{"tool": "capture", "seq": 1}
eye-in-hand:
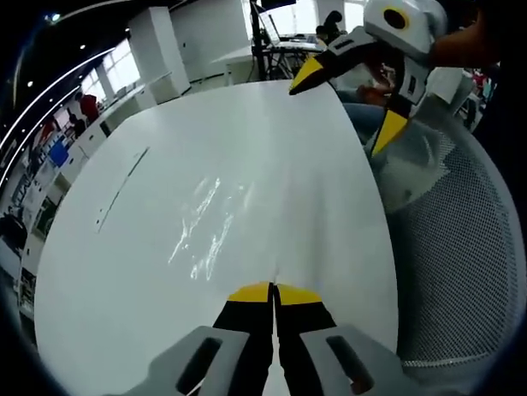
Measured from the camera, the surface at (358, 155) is 31.1 cm away.
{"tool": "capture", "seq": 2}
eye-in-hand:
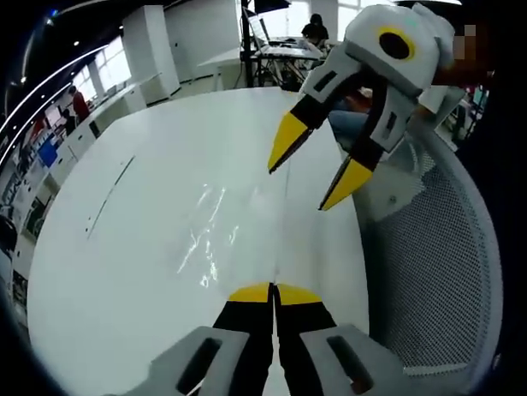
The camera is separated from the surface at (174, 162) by 40.4 cm.
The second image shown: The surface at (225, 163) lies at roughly 37.5 cm from the camera.
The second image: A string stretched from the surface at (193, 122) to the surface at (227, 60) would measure 181.1 cm.
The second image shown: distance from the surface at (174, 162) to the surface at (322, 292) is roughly 41.5 cm
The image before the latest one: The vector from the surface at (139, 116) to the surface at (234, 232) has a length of 100.3 cm.
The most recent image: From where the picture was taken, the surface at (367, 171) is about 13.0 cm away.
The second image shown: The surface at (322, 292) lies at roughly 20.5 cm from the camera.
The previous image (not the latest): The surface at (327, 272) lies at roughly 19.8 cm from the camera.
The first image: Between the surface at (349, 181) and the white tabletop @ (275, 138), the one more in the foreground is the surface at (349, 181).
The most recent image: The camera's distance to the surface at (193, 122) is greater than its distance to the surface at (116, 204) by 19.4 cm.
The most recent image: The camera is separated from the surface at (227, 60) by 167.8 cm.
